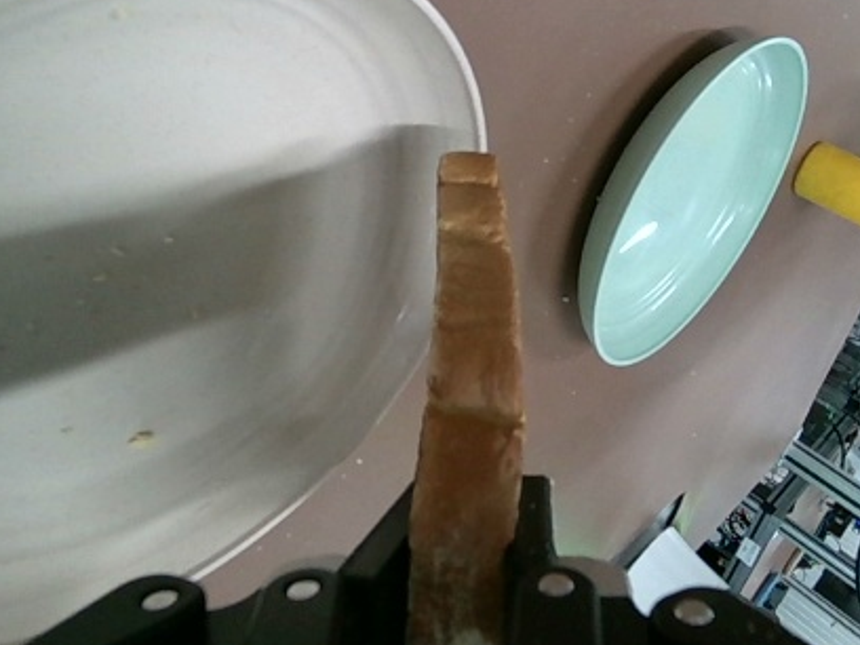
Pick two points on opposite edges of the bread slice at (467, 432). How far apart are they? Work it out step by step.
Physical size ≈ 1.6 cm
Edge pixels: (422, 429), (523, 437)
Size in pixels = √((523 - 422)² + (437 - 429)²) = 101 px
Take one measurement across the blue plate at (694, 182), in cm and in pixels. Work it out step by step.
Physical size ≈ 19.4 cm
Edge pixels: (601, 355), (772, 38)
Size in pixels = √((772 - 601)² + (355 - 38)²) = 360 px
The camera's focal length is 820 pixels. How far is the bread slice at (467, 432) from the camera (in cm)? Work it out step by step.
Depth = focal length × physical size / size in pixels = 820 × 1.6 / 101 = 13.0 cm
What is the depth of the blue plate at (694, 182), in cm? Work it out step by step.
Depth = focal length × physical size / size in pixels = 820 × 19.4 / 360 = 44.2 cm
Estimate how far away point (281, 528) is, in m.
0.328
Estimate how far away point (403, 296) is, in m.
0.291
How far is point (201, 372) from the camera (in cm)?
24.6
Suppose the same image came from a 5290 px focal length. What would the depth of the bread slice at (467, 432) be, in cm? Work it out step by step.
Depth = focal length × physical size / size in pixels = 5290 × 1.6 / 101 = 83.8 cm
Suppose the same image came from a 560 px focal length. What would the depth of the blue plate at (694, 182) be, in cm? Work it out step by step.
Depth = focal length × physical size / size in pixels = 560 × 19.4 / 360 = 30.2 cm
